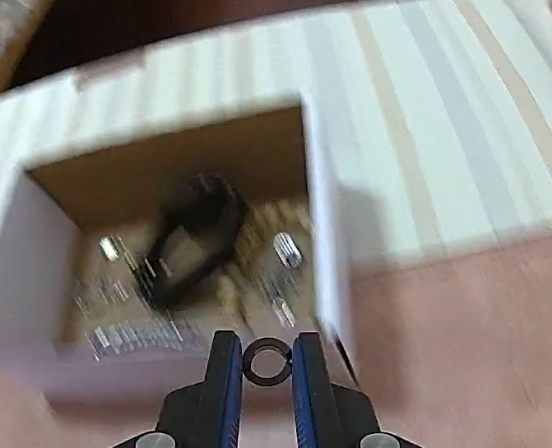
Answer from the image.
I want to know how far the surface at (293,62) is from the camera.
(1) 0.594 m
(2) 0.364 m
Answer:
(2)
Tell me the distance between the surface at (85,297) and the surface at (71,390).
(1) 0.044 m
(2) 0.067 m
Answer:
(2)
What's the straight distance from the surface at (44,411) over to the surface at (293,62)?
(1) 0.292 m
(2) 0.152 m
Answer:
(1)
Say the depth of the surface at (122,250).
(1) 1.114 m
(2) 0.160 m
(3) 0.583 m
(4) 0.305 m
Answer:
(4)
